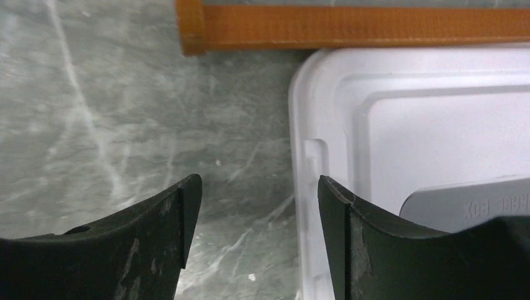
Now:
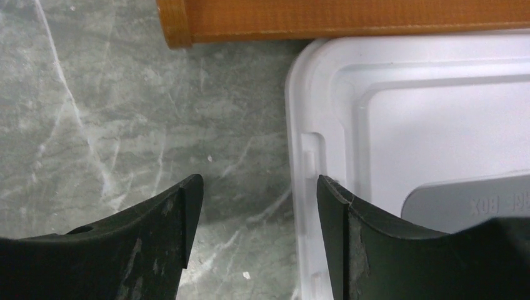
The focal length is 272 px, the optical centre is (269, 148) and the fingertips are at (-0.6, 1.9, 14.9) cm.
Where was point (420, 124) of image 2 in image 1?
[417, 132]
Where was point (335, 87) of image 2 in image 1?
[338, 95]
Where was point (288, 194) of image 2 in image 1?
[292, 198]
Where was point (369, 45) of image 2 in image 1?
[371, 56]
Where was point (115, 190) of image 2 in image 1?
[124, 194]
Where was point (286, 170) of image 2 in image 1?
[291, 174]
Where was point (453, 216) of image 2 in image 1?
[447, 219]
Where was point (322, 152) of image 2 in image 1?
[325, 158]
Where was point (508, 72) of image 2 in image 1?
[500, 83]
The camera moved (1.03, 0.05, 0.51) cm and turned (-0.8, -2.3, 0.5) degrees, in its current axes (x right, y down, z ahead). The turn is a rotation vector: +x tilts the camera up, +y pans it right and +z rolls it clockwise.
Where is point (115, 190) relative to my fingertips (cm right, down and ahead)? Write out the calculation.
Same point in image 1: (124, 194)
Lens distortion: small
Corrected for the turn = (124, 194) rotated by (0.8, 2.3, -0.5) degrees = (138, 190)
Shift in x = 138 − 115 = 23 px
Pixels from centre = 138 − 269 = -131 px
Depth = (focal length × move right − pixels from centre × move ahead) ÷ shift = (272 × 1.03 − (-131) × 0.51) ÷ 23 = (280.16 − (-66.81)) ÷ 23 = 346.97 ÷ 23 = 15.1 cm
Right of the camera = (x − centre x) × depth ÷ focal length = (115 − 269) × 15.1 ÷ 272 = -8.5 cm
Down from the camera = (y − centre y) × depth ÷ focal length = (190 − 148) × 15.1 ÷ 272 = 2.3 cm
Offset = (right, down, depth) − fingertips = (-8.5, 2.3, 15.1) − (-0.6, 1.9, 14.9) = (-7.9, 0.4, 0.2) cm
Between the fingers? no
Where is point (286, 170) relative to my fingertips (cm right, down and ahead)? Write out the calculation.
Same point in image 1: (291, 174)
Lens distortion: small
Corrected for the turn = (291, 174) rotated by (0.8, 2.3, -0.5) degrees = (302, 170)
Shift in x = 302 − 286 = 16 px
Pixels from centre = 302 − 269 = 33 px
Depth = (focal length × move right − pixels from centre × move ahead) ÷ shift = (272 × 1.03 − 33 × 0.51) ÷ 16 = (280.16 − 16.83) ÷ 16 = 263.33 ÷ 16 = 16.5 cm
Right of the camera = (x − centre x) × depth ÷ focal length = (286 − 269) × 16.5 ÷ 272 = 1.0 cm
Down from the camera = (y − centre y) × depth ÷ focal length = (170 − 148) × 16.5 ÷ 272 = 1.3 cm
Offset = (right, down, depth) − fingertips = (1.0, 1.3, 16.5) − (-0.6, 1.9, 14.9) = (1.6, -0.6, 1.6) cm
Between the fingers? maybe
